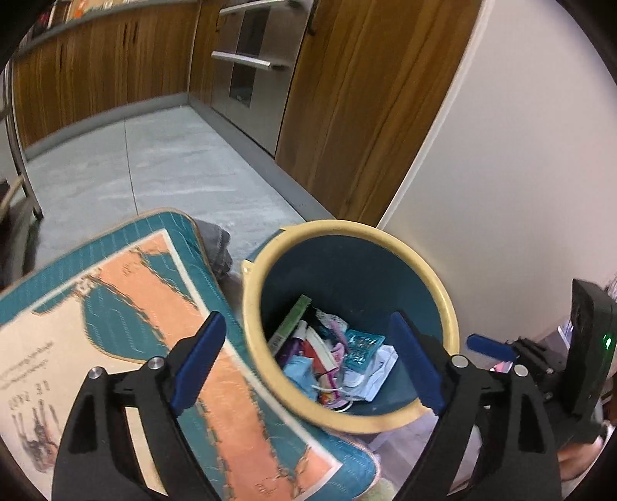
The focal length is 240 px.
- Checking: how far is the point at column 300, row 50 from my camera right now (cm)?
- around 42.9 cm
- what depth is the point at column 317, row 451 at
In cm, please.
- around 15.3 cm
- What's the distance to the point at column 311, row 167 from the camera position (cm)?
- around 58.0 cm
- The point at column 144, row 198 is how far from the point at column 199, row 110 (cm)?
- around 77.3 cm
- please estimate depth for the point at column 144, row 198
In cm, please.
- around 60.7 cm
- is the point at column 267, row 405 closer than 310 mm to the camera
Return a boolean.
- true
